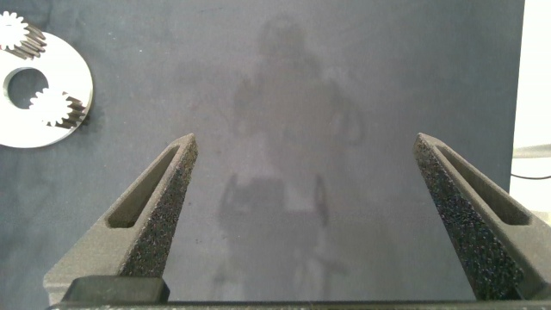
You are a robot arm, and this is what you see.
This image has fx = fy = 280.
Need to know how much deeper the point at 455,293 is than the point at 183,166. (Unit: inches) Answer: My estimate is 9.6 inches.
If I'm looking through this camera, how far away is the point at 85,110, in inches? Answer: About 12.9 inches.
Distance between the point at 342,173 and the point at 183,166 please
(Unit: inches) Answer: The distance is about 10.6 inches.
Camera distance of the point at 223,60, in inches? Answer: 13.7 inches.
Based on this photo, what's the distance between the point at 223,60 and the point at 121,48, in inches? Answer: Roughly 4.9 inches in a straight line.
The point at 342,173 is how far from the camera, in inches? Answer: It's about 13.9 inches away.
Would the point at 121,48 be more than 6 inches from the camera in this shot? Answer: Yes
What is the depth value of the point at 513,119, in inches? Answer: That's 14.8 inches.
